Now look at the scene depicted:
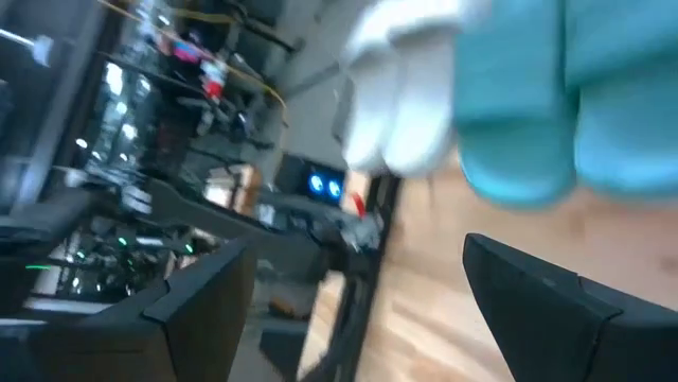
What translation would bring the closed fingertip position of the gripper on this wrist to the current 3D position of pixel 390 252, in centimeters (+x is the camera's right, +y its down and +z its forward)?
(8.0, 9.1, 48.2)

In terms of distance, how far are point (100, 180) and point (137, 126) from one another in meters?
4.326

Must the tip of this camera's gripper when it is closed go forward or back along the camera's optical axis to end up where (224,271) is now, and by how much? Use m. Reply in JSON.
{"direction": "back", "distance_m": 0.032}

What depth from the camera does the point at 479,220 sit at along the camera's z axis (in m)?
0.455

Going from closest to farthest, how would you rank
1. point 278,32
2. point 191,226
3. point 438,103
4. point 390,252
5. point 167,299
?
point 167,299 < point 438,103 < point 191,226 < point 390,252 < point 278,32

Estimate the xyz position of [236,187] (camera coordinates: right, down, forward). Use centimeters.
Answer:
(-47.1, -0.1, 161.3)

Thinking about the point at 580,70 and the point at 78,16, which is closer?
the point at 580,70

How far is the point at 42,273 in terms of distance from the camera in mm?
298

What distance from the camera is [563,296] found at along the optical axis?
68 millimetres

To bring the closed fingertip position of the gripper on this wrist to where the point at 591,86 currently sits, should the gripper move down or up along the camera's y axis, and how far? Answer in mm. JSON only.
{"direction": "up", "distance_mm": 74}

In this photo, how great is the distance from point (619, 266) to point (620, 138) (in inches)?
7.84

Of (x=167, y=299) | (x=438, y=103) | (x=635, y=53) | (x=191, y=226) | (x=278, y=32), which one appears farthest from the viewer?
(x=278, y=32)

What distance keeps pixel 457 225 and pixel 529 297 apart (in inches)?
16.77

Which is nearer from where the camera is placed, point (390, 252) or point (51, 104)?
point (390, 252)

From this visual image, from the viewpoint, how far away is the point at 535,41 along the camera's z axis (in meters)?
0.215

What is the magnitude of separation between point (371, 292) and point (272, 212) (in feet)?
4.233

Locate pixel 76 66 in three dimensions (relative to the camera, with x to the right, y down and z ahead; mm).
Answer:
(-2905, -1347, 3805)

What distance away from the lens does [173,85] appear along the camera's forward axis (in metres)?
4.089

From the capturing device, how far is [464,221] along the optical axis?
0.475m

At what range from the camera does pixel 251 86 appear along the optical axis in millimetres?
4360

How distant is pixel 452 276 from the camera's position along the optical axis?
46.5cm

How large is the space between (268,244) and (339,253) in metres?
0.118

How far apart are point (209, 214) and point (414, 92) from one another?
33.7cm

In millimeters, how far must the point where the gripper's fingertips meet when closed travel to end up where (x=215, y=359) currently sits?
54

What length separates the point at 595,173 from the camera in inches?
7.40

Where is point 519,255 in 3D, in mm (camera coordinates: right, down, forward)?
(47, 18, 89)

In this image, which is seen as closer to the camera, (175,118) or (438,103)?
(438,103)
